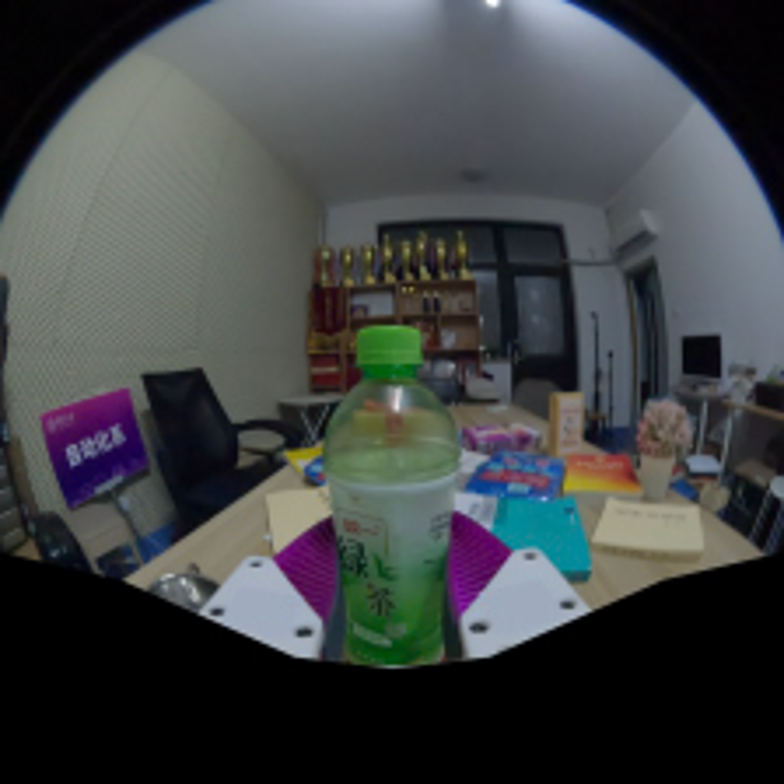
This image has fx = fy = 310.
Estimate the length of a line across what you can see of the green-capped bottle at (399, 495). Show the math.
Actual size: about 4.3 cm
Endpoints: (330, 495), (453, 495)
Size in the image = 453 - 330 = 123 px
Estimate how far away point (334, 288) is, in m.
3.154
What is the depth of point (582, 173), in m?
2.114
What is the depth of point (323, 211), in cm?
330.9
